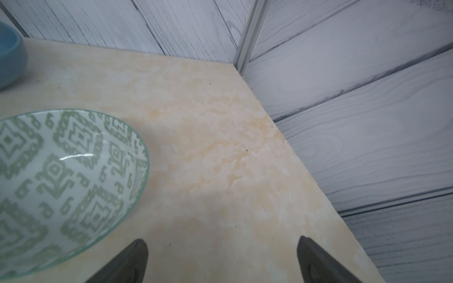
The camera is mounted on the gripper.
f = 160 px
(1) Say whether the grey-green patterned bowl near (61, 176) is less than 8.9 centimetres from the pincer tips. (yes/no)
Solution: no
